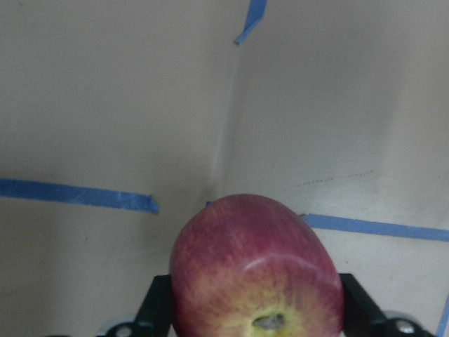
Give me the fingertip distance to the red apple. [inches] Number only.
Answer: 1.1
